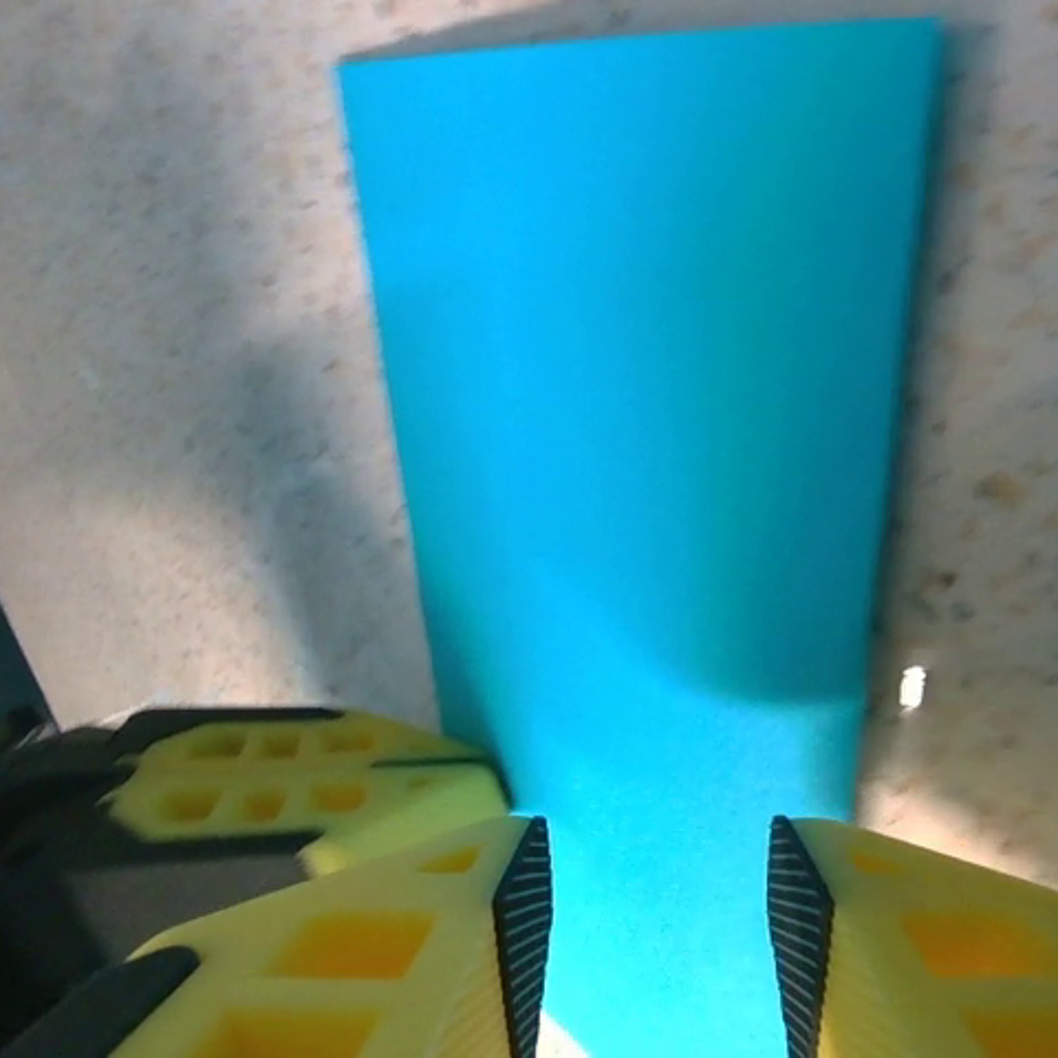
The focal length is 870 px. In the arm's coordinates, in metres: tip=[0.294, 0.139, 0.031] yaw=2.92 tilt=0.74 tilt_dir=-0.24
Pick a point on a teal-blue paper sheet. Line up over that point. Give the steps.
Teal-blue paper sheet: at (640, 243)
Spot straight below the gripper: (784, 751)
Offset right in the image ≈ -0.022 m
Offset up in the image ≈ 0.060 m
Image right, in the arm's axes = (cos(yaw), sin(yaw)) = (cos(2.92), sin(2.92)) = (-0.976, 0.220)
Image up, in the arm's axes = (-sin(yaw), cos(yaw)) = (-0.220, -0.976)
Move = offset right × image right + offset up × image up = -0.022 × (-0.976, 0.220) + 0.060 × (-0.220, -0.976) = (0.008, -0.063) m
New position = tip + move = (0.294, 0.139) + (0.008, -0.063) = (0.302, 0.076) m
Distance to move = √(0.008² + (-0.063)²) = 0.064 m
Lined up already (within 0.02 m)? 0.064 ≥ 0.02, so no
